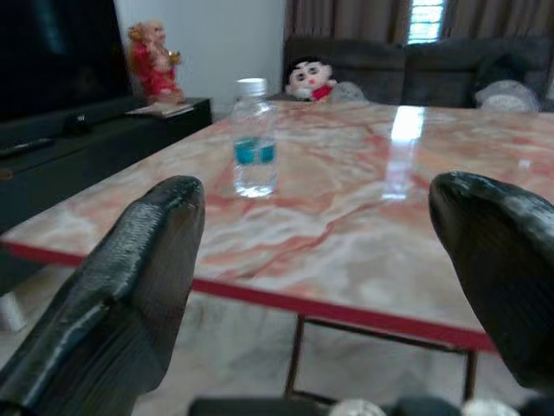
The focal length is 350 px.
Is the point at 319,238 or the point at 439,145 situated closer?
the point at 319,238

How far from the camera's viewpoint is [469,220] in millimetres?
80

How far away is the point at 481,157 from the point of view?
54.8 cm

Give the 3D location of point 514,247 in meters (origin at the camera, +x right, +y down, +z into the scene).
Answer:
(0.045, 0.008, 0.067)

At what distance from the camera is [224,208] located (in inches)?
15.66

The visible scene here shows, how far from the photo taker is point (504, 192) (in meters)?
0.074

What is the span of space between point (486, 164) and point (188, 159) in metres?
0.458

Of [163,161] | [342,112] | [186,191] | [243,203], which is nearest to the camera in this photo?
[186,191]

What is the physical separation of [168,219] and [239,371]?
105.4 centimetres

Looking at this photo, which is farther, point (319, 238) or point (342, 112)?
point (342, 112)

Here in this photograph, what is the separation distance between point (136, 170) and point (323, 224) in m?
0.315

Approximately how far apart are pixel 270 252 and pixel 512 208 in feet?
0.842

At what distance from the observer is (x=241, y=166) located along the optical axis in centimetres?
40.1

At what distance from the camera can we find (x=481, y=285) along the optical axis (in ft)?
0.258

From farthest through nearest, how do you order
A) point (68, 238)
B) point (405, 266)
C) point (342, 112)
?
point (342, 112) → point (68, 238) → point (405, 266)

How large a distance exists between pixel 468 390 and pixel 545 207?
792 mm

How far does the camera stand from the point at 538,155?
1.831 feet

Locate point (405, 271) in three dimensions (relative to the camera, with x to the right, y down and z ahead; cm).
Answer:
(10.6, 5.6, 28.8)

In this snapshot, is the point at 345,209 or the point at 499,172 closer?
the point at 345,209

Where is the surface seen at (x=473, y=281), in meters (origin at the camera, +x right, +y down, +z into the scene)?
(0.046, 0.018, 0.082)

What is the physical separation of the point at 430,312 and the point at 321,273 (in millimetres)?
85

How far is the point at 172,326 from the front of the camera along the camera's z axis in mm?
74

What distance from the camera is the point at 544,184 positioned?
0.453 meters
